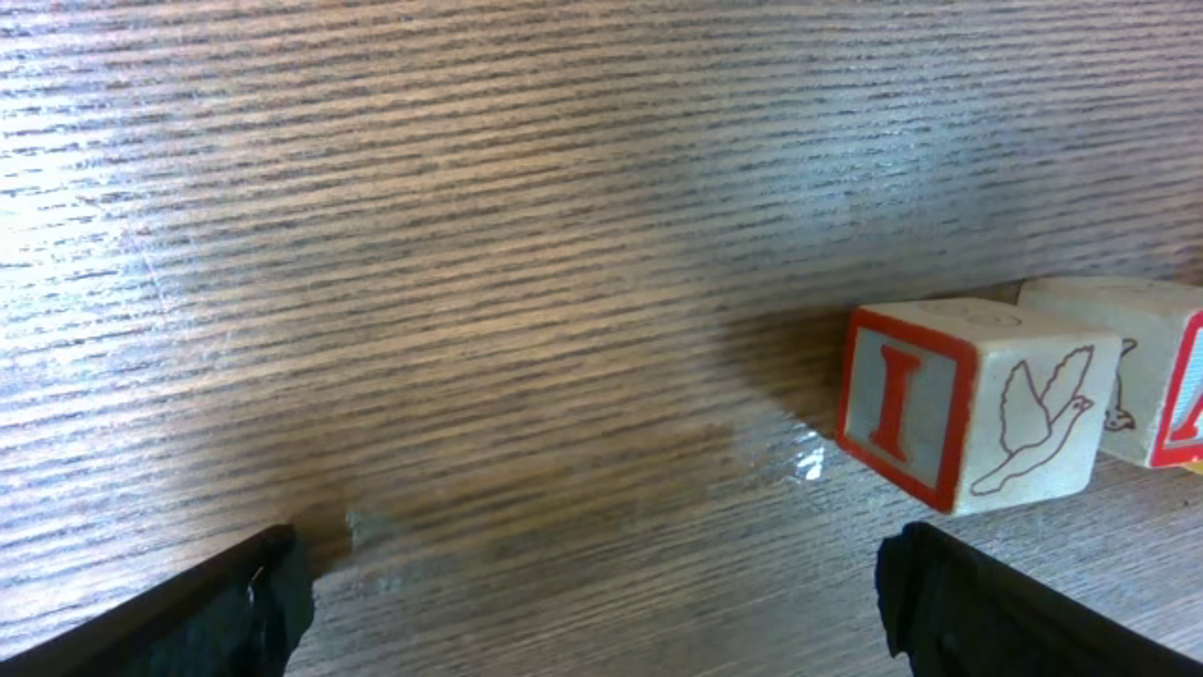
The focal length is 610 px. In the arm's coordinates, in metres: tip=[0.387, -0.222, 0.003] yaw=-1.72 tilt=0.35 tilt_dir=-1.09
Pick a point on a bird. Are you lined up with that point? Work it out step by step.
Bird: at (1042, 414)
Where the gripper would land: (573, 505)
Error right in the picture ≈ 0.070 m
Error up in the picture ≈ 0.022 m
Picture right, in the arm's axes = (cos(yaw), sin(yaw)) = (cos(-1.72), sin(-1.72)) = (-0.149, -0.989)
Picture up, in the arm's axes = (-sin(yaw), cos(yaw)) = (0.989, -0.149)
Move = error right × picture right + error up × picture up = 0.070 × (-0.149, -0.989) + 0.022 × (0.989, -0.149) = (0.011, -0.073) m
Goal = tip + move = (0.387, -0.222) + (0.011, -0.073) = (0.398, -0.295) m
Length of the move = √(0.011² + (-0.073)²) = 0.074 m
Lined up (within 0.02 m)? 0.074 ≥ 0.02, so no
